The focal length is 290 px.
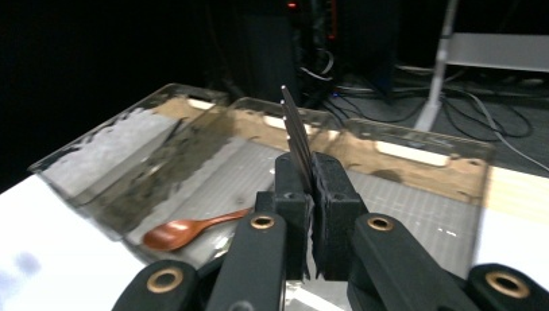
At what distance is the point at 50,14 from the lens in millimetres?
748

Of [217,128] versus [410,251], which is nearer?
[410,251]

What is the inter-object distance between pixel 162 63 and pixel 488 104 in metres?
1.613

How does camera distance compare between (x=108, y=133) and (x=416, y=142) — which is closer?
(x=416, y=142)

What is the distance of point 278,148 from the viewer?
1.528ft

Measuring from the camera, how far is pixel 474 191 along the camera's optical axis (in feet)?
1.065

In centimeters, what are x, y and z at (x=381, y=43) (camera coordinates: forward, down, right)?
(144.4, -55.6, 52.9)

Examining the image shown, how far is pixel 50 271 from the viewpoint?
1.192ft

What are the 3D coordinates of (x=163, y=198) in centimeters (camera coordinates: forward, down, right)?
(39.4, 5.8, -14.8)

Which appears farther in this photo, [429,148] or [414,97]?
[414,97]

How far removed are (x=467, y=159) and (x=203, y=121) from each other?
34.4cm

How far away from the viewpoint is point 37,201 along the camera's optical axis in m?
0.472

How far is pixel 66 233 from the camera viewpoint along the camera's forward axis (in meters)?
0.406

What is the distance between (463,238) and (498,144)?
130.8cm

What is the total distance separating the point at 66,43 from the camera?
0.791m

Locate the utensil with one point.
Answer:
(296,136)

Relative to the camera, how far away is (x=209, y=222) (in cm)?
35.7

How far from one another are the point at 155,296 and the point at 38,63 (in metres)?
0.931
